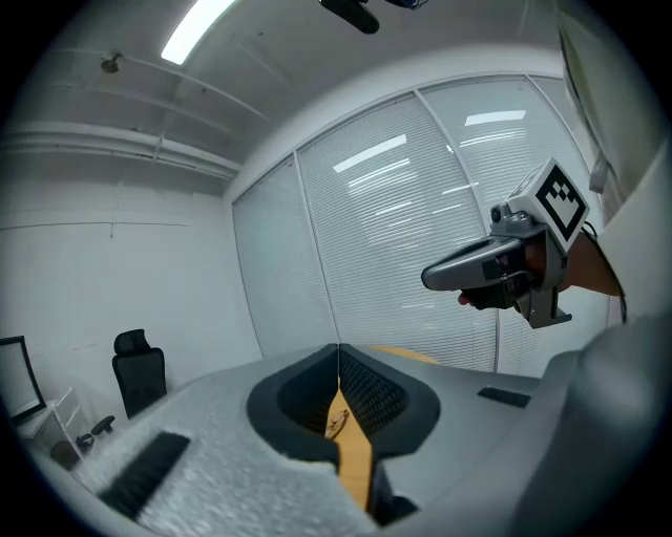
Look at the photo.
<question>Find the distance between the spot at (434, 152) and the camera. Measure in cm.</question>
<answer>I'd say 76.9 centimeters.</answer>
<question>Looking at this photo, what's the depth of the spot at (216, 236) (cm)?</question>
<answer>The camera is 165.4 centimeters from the spot at (216, 236).</answer>
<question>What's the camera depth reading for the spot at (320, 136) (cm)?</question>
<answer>The camera is 110.6 centimeters from the spot at (320, 136).</answer>
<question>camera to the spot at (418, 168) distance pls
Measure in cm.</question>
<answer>The camera is 82.8 centimeters from the spot at (418, 168).</answer>
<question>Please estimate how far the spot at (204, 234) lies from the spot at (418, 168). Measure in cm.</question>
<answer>roughly 221.7 centimeters</answer>
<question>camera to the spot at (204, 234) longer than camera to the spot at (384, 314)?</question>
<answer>yes</answer>
